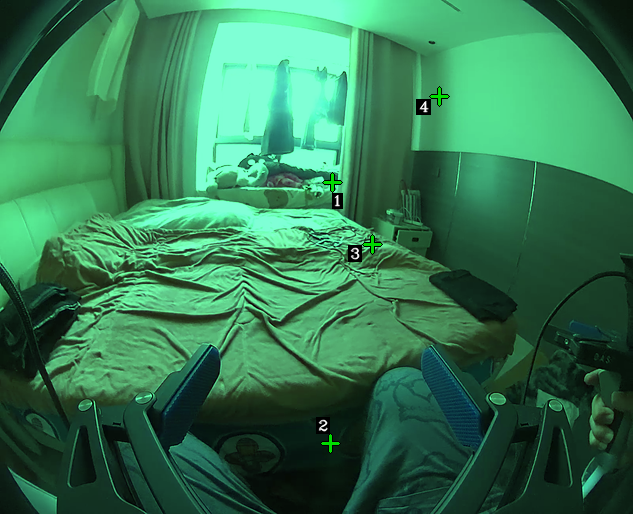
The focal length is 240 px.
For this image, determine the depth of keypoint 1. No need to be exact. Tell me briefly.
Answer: 2.1 m, roughly.
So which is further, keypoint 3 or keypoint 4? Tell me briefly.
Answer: That's keypoint 4.
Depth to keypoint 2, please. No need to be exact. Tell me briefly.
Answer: It's 0.4 m away.
